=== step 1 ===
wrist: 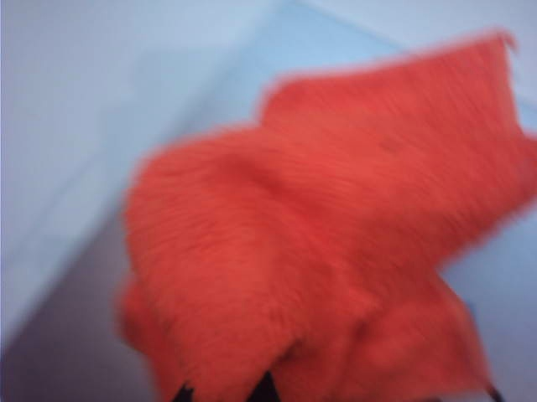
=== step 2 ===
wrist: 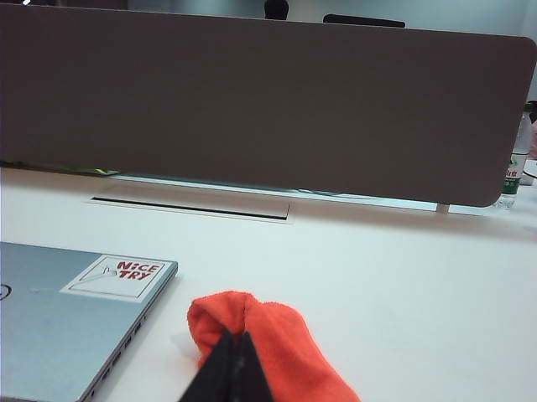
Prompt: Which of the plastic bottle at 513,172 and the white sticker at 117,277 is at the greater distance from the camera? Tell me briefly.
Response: Probably the plastic bottle.

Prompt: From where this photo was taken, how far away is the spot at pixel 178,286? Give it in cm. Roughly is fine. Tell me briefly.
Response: About 47 centimeters from the camera.

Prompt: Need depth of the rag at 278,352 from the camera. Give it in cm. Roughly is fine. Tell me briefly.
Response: About 31 centimeters.

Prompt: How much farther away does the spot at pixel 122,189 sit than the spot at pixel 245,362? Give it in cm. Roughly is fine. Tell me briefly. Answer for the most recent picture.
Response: About 69 centimeters.

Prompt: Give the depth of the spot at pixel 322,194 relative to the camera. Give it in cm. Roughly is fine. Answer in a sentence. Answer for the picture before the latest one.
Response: The depth is 16 centimeters.

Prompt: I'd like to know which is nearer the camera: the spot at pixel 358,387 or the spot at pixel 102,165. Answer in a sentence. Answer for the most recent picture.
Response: The spot at pixel 358,387 is closer to the camera.

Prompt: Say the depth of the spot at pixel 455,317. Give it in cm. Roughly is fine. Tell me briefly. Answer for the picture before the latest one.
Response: Roughly 15 centimeters.

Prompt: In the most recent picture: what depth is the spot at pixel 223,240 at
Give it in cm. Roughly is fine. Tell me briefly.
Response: Approximately 60 centimeters.

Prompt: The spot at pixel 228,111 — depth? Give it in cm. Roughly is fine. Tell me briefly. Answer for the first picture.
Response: 19 centimeters, roughly.

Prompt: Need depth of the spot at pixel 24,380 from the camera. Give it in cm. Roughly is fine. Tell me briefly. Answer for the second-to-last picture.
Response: 17 centimeters or so.

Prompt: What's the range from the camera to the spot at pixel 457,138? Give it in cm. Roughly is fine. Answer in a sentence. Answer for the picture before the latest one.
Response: The depth is 16 centimeters.

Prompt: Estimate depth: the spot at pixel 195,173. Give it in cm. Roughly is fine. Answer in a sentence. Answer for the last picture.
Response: It's about 81 centimeters away.

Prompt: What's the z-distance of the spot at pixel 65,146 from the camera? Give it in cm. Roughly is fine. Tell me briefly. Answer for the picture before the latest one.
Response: Depth: 22 centimeters.

